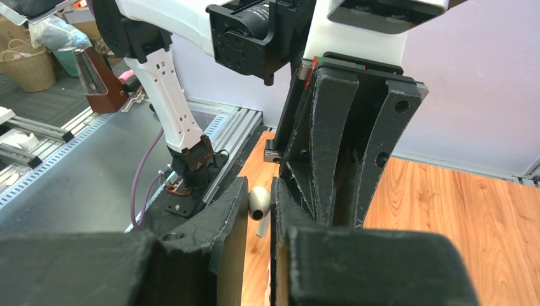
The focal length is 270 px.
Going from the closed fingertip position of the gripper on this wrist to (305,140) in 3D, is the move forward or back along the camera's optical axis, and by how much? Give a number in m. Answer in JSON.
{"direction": "forward", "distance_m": 0.029}

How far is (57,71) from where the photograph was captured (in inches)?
114.25

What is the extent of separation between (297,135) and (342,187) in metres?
0.045

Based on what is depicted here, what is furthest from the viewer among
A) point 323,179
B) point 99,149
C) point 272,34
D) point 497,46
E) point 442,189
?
point 99,149

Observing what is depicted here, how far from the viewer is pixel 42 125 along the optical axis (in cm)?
85.0

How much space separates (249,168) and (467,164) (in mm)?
576

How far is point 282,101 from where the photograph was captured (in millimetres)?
814

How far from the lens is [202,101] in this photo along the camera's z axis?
92.1 cm

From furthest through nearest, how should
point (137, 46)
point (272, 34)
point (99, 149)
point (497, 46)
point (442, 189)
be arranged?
point (99, 149), point (442, 189), point (497, 46), point (137, 46), point (272, 34)

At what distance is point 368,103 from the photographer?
0.515ft

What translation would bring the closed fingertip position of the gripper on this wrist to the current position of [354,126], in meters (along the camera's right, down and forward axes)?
(0.059, -0.033, 0.017)

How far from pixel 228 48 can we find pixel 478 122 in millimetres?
651

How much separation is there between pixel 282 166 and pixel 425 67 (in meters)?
0.557

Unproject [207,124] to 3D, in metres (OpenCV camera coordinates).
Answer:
(-0.184, -0.082, 0.837)

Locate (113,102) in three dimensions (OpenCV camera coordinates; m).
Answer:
(-0.507, -0.160, 0.897)

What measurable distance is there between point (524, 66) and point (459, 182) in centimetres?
26.6

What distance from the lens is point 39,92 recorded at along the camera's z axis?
8.629 feet

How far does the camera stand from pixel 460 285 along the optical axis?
0.098 feet

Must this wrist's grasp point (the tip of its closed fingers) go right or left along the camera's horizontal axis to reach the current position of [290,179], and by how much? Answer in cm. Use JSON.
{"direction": "right", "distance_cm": 2.3}

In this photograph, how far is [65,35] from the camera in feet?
7.551

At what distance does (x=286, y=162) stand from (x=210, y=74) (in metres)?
0.715

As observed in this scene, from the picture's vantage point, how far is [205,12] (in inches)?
10.60

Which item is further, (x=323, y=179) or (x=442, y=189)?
(x=442, y=189)

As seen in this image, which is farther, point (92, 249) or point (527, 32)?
point (527, 32)

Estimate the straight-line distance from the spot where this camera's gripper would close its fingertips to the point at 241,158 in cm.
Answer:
59.4

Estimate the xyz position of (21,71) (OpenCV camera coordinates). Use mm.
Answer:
(-2300, -752, 2538)
